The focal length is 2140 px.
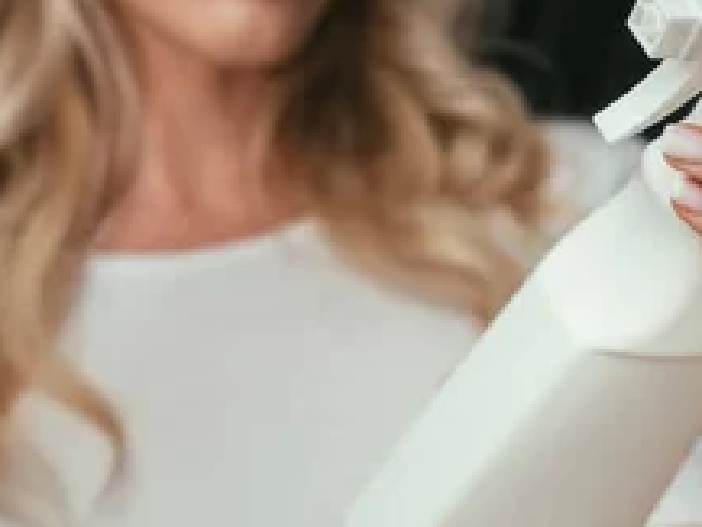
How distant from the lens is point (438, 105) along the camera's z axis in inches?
36.6

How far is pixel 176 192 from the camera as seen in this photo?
928 millimetres

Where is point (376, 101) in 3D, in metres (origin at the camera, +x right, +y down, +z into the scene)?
(0.01, -0.07, 0.94)

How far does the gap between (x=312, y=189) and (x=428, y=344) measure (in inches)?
4.2

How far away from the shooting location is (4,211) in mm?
928

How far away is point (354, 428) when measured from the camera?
2.71 ft

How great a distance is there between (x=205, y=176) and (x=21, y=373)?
0.12 metres

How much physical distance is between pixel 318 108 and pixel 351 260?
0.32ft

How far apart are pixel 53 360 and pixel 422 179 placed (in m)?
0.17

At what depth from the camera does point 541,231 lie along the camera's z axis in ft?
2.82

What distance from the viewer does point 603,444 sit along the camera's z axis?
20.8 inches

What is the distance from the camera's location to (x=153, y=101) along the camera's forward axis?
0.94 metres

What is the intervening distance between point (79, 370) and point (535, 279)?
385 mm

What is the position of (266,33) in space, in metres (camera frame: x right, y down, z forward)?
(-0.03, -0.09, 0.85)

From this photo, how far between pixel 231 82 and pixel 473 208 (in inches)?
4.9

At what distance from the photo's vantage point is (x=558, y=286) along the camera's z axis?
52 centimetres

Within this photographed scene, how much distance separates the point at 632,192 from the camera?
1.71 ft

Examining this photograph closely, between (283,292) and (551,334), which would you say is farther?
(283,292)

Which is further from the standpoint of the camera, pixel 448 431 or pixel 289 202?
pixel 289 202

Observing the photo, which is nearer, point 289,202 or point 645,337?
point 645,337

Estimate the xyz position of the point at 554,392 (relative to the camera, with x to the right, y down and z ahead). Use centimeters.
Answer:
(5, 3, 51)
